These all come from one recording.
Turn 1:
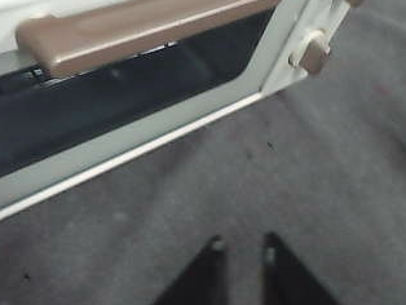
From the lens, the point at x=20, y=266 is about 15 inches away.
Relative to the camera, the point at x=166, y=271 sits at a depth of 16 inches.
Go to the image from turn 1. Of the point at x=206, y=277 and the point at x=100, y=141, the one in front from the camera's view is the point at x=206, y=277.
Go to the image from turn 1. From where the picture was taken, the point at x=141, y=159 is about 18 inches away.
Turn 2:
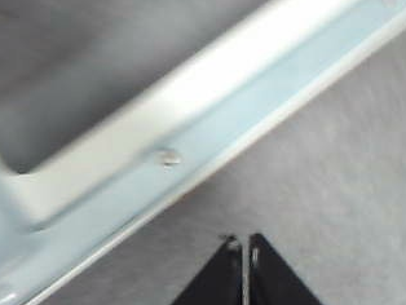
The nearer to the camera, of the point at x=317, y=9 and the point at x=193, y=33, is the point at x=317, y=9.
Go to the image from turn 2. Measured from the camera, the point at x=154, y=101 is 9 inches away.
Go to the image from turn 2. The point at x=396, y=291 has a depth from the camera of 10 inches.
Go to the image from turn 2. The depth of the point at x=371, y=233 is 10 inches.
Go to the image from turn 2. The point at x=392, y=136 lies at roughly 11 inches from the camera.
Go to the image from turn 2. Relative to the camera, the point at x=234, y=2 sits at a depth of 12 inches.
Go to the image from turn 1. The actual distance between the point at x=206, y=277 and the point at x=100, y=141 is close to 11 inches.
